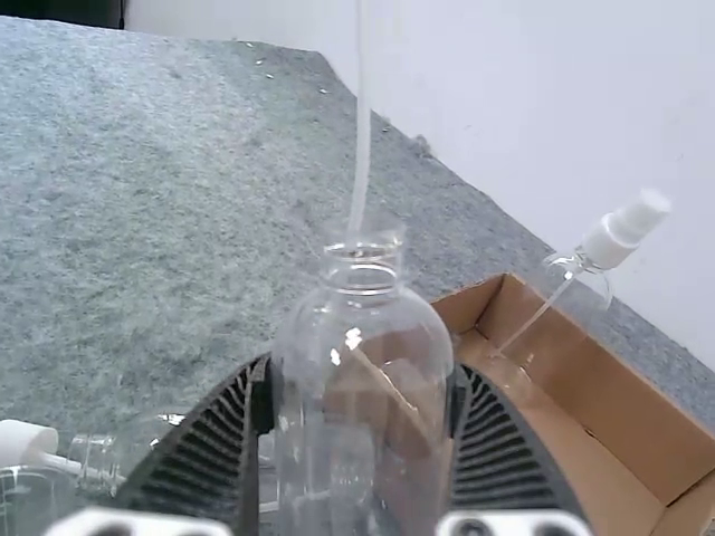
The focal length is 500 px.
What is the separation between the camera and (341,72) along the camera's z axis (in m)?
0.640

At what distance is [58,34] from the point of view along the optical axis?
1.545ft

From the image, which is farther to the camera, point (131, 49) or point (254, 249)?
point (131, 49)

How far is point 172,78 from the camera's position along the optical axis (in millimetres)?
494

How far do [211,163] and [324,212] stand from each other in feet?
0.323

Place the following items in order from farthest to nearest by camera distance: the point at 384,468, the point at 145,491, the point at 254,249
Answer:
the point at 254,249
the point at 384,468
the point at 145,491

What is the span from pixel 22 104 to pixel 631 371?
44.8 centimetres

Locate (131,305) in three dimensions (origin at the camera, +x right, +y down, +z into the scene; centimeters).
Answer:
(-12.6, 1.9, 26.9)

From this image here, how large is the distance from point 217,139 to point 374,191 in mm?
148

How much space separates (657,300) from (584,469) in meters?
0.215

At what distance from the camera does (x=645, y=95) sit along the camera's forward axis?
1.355 feet

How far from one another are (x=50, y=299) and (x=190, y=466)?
8.18 inches

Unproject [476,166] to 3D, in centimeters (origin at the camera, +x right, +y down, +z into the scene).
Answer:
(11.5, -10.9, 53.6)

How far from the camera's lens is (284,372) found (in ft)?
0.401

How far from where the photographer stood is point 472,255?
445mm

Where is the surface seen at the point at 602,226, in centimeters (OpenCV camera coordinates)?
(11.5, -2.1, 24.8)

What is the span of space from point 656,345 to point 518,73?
0.275 m

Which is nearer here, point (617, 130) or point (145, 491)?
point (145, 491)

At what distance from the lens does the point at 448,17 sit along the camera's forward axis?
52.3 centimetres

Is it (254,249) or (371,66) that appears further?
(371,66)

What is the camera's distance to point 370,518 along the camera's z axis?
120 millimetres

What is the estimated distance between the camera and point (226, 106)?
49.3 centimetres

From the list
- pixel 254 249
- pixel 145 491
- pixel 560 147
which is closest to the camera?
pixel 145 491
